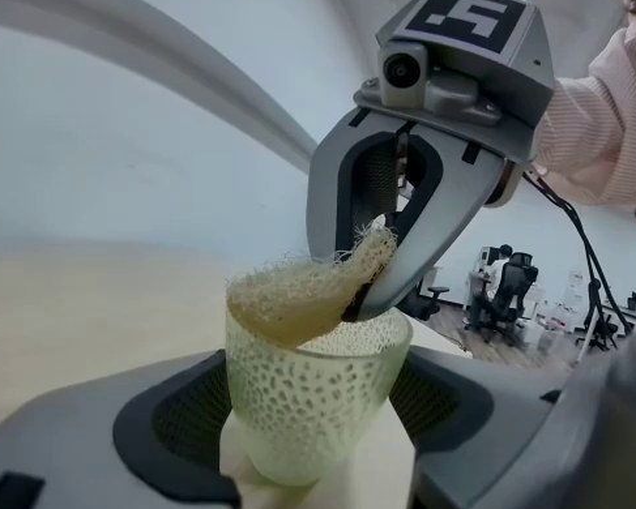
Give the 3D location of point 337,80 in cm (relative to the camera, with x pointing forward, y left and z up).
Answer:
(116.8, -15.2, 128.8)

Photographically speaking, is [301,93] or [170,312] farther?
[301,93]

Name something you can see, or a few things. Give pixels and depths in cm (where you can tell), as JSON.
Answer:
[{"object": "cup", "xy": [306, 381], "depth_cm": 6.8}, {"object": "scrubber", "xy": [289, 298]}]

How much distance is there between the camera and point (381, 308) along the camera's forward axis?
79 mm

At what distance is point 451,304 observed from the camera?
2.903m

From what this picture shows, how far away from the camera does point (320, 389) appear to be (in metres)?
0.069

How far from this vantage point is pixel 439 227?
0.267 ft

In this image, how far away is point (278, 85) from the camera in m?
0.731

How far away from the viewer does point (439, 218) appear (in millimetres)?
82

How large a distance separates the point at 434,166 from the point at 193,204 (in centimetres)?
82.5

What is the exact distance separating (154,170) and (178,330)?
0.640 metres

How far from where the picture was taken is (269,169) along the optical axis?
3.354 ft

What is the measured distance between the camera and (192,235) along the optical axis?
708mm

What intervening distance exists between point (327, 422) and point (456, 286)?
3617 millimetres

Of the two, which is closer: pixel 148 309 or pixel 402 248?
pixel 402 248

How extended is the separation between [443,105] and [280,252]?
1.238 meters

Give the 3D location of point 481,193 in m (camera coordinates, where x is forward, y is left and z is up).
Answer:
(0.074, -0.076, 0.028)

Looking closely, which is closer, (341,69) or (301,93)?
(301,93)
